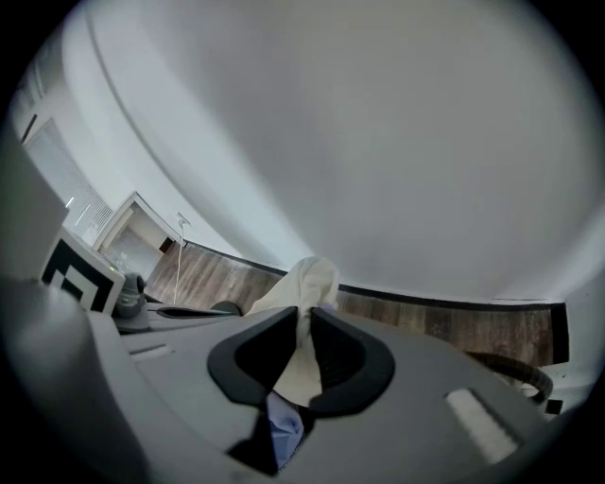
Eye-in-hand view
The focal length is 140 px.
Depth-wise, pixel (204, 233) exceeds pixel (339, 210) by 41.1 centimetres.
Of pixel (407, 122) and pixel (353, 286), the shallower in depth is pixel (407, 122).
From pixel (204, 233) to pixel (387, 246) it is 78.4 centimetres.
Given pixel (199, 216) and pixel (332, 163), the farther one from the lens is pixel (199, 216).
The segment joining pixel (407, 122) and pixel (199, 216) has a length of 65.8 centimetres.
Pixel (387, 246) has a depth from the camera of 24.7 centimetres.
